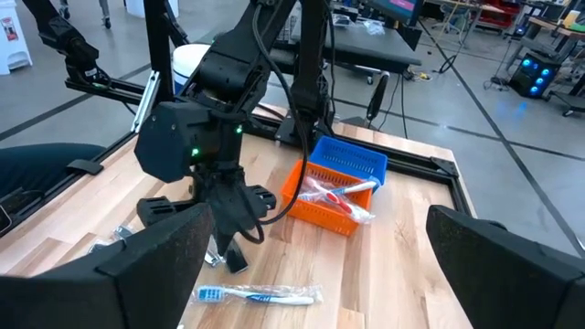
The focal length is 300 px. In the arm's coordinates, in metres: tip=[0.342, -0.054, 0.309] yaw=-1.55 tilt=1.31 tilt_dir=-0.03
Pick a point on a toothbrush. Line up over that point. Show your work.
Toothbrush: at (212, 293)
Where the gripper would land: below the image
Gap right in the image ≈ -0.066 m
Gap up in the image ≈ 0.146 m
Image right, in the arm's axes = (cos(yaw), sin(yaw)) = (cos(-1.55), sin(-1.55)) = (0.021, -1.000)
Image up, in the arm's axes = (-sin(yaw), cos(yaw)) = (1.000, 0.021)
Move = gap right × image right + gap up × image up = -0.066 × (0.021, -1.000) + 0.146 × (1.000, 0.021) = (0.145, 0.069) m
New position = tip + move = (0.342, -0.054) + (0.145, 0.069) = (0.487, 0.015) m
Distance to move = √(0.145² + 0.069²) = 0.161 m
Lined up already (within 0.02 m)? 0.161 ≥ 0.02, so no
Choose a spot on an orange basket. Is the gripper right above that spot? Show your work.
Orange basket: at (327, 217)
Where the gripper would land: below the image
Gap right in the image ≈ 0.099 m
Gap up in the image ≈ 0.285 m
Image right, in the arm's axes = (cos(yaw), sin(yaw)) = (cos(-1.55), sin(-1.55)) = (0.021, -1.000)
Image up, in the arm's axes = (-sin(yaw), cos(yaw)) = (1.000, 0.021)
Move = gap right × image right + gap up × image up = 0.099 × (0.021, -1.000) + 0.285 × (1.000, 0.021) = (0.287, -0.093) m
New position = tip + move = (0.342, -0.054) + (0.287, -0.093) = (0.629, -0.147) m
Distance to move = √(0.287² + (-0.093)²) = 0.302 m
Lined up (within 0.02 m)? 0.302 ≥ 0.02, so no
